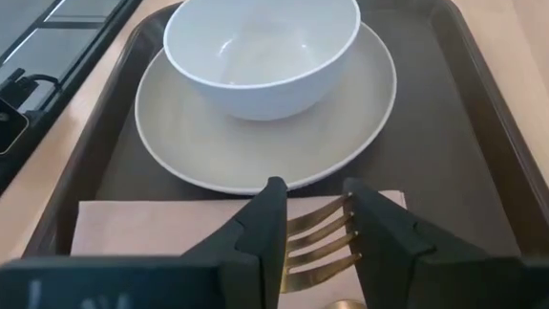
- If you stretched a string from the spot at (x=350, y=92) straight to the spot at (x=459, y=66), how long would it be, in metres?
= 0.114
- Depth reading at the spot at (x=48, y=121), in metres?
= 0.320
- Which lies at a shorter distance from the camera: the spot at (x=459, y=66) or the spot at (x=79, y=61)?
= spot at (x=459, y=66)
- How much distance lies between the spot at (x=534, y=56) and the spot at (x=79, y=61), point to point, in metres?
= 0.488
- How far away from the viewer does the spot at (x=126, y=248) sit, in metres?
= 0.224
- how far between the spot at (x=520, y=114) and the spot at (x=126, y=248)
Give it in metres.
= 0.332
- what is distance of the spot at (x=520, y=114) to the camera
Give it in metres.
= 0.253
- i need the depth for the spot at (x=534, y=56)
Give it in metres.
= 0.286
